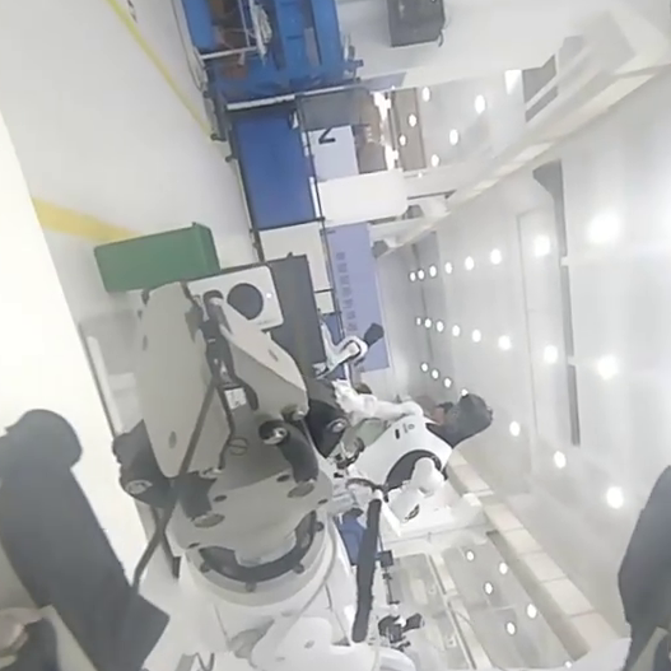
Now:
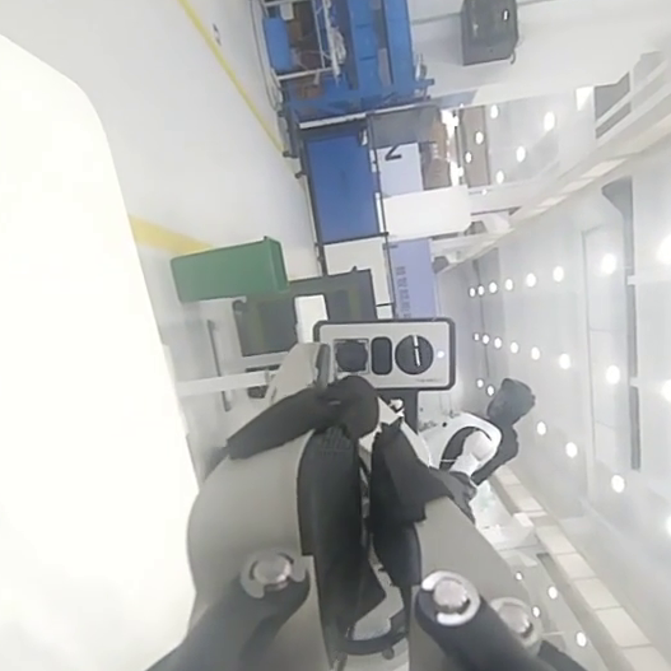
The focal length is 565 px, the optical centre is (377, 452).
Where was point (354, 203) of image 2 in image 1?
[288, 187]
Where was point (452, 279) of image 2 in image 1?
[392, 264]
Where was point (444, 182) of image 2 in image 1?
[380, 166]
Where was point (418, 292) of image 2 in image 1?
[358, 277]
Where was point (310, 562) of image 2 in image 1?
moved
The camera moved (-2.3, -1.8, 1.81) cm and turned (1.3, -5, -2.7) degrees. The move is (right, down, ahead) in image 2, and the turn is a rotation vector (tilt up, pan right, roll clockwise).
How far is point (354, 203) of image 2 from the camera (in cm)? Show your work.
Same point in image 1: (288, 187)
Lens distortion: small
With the camera's turn undone = (288, 187) rotated by (-1.3, 5, 2.7) degrees = (351, 202)
Disparity in x = 351 - 354 = -3 px, too small to triangulate
Depth by eye ≈ 609.1 cm
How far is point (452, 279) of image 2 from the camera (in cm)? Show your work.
Same point in image 1: (392, 264)
Lens distortion: small
With the camera's turn undone = (392, 264) rotated by (-1.3, 5, 2.7) degrees = (450, 279)
Disparity in x = 450 - 452 = -2 px, too small to triangulate
Depth by eye ≈ 666.9 cm
